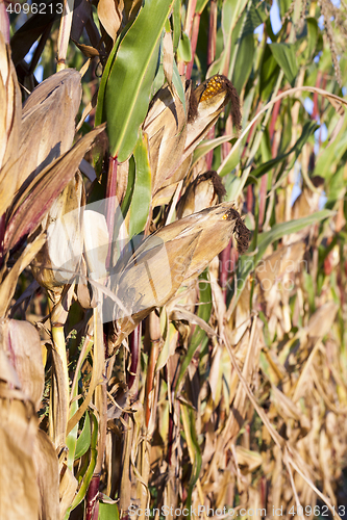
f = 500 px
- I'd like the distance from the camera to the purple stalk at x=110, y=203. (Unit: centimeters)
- 66.5 cm
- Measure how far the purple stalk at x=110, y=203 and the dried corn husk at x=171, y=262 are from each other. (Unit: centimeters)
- 11.5 cm
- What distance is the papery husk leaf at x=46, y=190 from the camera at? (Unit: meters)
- 0.558 m
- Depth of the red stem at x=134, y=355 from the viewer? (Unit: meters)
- 0.734 m
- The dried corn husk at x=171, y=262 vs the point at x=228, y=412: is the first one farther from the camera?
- no
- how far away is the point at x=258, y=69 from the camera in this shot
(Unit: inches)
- 42.6 in
